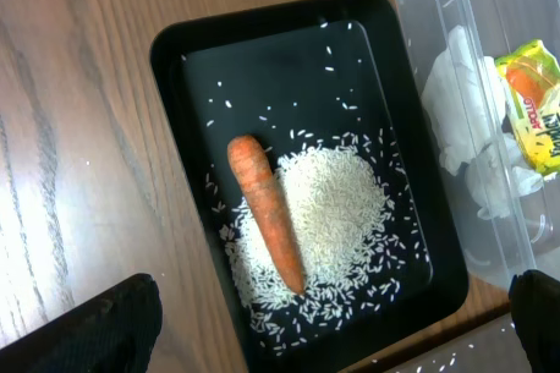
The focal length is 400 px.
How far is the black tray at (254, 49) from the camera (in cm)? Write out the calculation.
Real size ≈ 19.4 cm
Edges: (200, 213), (429, 147)
Apparent size = sqrt((429 - 200)^2 + (213 - 147)^2) = 238 px
Depth = focal length * real size / apparent size = 400 * 19.4 / 238 = 32.6 cm
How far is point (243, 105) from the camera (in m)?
0.315
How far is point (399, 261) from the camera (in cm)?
35.3
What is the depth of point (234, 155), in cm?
29.1
